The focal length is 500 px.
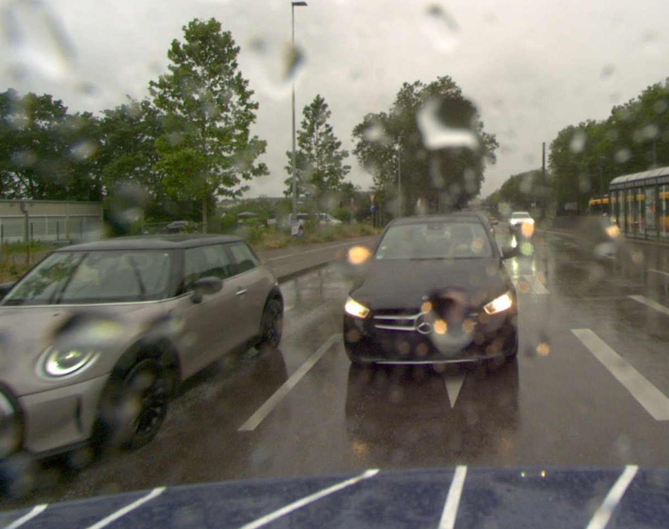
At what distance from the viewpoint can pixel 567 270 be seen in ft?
41.7

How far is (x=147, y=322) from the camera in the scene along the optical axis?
4484mm

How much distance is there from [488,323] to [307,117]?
27.7 metres

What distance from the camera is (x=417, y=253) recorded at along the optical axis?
702cm

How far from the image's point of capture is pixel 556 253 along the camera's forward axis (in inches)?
707

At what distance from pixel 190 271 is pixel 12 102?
6939 centimetres

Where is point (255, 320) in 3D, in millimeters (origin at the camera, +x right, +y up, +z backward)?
(-758, -593, -6016)

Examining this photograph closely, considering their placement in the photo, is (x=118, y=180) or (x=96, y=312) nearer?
(x=96, y=312)

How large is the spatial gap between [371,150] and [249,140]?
4404cm

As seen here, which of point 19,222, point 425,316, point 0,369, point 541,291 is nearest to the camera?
point 0,369

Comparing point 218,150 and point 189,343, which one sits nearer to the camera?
point 189,343

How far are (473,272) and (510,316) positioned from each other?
2.64 ft

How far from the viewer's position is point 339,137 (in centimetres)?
3102

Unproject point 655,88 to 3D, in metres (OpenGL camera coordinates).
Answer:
(37.79, 20.62, -50.77)

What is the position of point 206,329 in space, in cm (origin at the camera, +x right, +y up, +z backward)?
(-102, -54, -491)

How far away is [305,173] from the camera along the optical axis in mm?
31667

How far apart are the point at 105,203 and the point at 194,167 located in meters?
42.3

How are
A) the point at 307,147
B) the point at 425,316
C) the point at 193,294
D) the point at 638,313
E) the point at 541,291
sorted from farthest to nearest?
1. the point at 307,147
2. the point at 541,291
3. the point at 638,313
4. the point at 193,294
5. the point at 425,316

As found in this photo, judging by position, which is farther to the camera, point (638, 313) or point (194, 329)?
point (638, 313)

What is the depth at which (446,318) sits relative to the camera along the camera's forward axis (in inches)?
182

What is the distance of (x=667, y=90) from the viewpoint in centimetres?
4888

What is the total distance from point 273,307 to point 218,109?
16.5m

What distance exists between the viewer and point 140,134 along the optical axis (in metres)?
68.3
